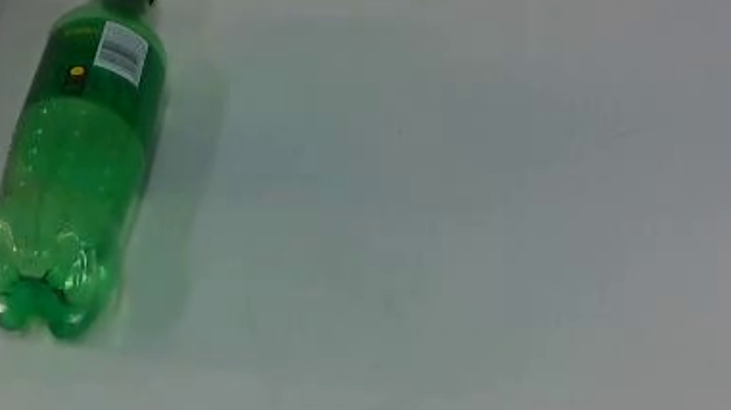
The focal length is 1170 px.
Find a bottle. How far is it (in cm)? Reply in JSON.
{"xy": [48, 238], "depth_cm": 48.2}
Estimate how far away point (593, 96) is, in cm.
60.0
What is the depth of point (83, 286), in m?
0.485
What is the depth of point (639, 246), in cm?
53.1
